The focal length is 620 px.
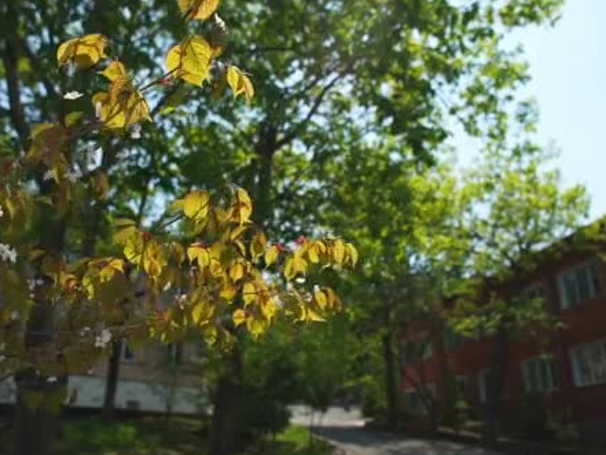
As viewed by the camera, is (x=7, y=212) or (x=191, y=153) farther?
(x=191, y=153)

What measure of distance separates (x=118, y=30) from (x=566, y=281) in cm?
2295

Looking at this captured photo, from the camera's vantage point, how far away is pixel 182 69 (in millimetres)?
2327

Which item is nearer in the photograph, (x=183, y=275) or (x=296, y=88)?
(x=183, y=275)

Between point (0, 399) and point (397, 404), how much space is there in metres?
23.5

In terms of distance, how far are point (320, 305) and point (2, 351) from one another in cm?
185

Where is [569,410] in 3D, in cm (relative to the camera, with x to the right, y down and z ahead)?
(1007, 691, 2405)

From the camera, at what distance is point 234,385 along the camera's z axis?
52.8 feet

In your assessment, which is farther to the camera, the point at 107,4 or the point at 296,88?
the point at 296,88

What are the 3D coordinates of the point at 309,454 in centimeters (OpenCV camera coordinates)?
(21, 720, 1986)

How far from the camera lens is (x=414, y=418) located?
37465 millimetres

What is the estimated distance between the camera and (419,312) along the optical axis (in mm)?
31357

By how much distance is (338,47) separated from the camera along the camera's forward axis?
12888 mm

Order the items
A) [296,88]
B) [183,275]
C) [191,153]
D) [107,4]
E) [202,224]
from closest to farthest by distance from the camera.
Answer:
[202,224] < [183,275] < [107,4] < [191,153] < [296,88]

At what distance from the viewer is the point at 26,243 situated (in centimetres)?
323

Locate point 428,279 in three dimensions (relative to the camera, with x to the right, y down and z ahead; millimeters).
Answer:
(5833, 2439, 29428)

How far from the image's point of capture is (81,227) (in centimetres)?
1108

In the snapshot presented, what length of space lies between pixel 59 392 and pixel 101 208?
262 inches

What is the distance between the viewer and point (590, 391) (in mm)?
23984

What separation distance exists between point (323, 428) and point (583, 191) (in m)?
21.5

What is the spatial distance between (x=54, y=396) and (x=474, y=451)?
2193 centimetres

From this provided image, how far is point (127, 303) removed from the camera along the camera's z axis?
4.03m

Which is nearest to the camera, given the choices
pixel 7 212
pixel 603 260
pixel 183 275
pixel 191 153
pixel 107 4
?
pixel 7 212
